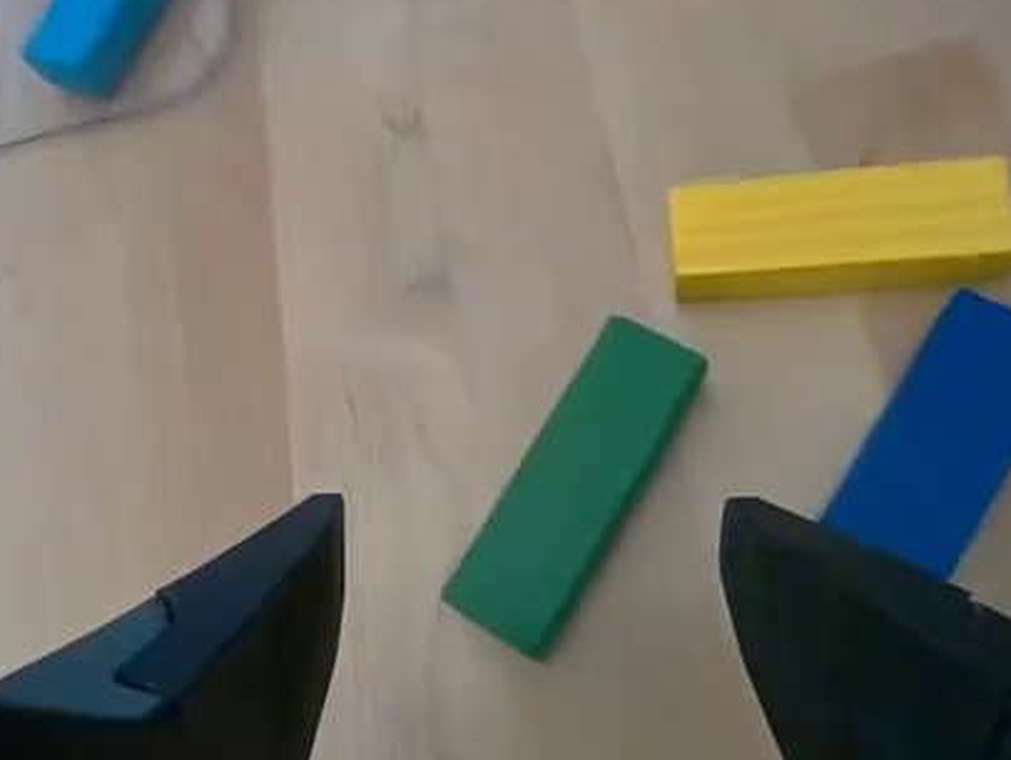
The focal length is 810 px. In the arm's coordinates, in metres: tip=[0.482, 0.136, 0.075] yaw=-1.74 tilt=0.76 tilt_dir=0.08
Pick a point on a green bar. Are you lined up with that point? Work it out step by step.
Green bar: at (573, 484)
Where the gripper would land, going straight down: (587, 606)
Offset right in the image ≈ 0.000 m
Offset up in the image ≈ 0.024 m
Image right, in the arm's axes = (cos(yaw), sin(yaw)) = (cos(-1.74), sin(-1.74)) = (-0.168, -0.986)
Image up, in the arm's axes = (-sin(yaw), cos(yaw)) = (0.986, -0.168)
Move = offset right * image right + offset up * image up = 0.000 * (-0.168, -0.986) + 0.024 * (0.986, -0.168) = (0.024, -0.004) m
Goal = tip + move = (0.482, 0.136) + (0.024, -0.004) = (0.506, 0.132) m
Length of the move = sqrt(0.024^2 + (-0.004)^2) = 0.024 m
Lined up (within 0.02 m)? 0.024 >= 0.02, so no
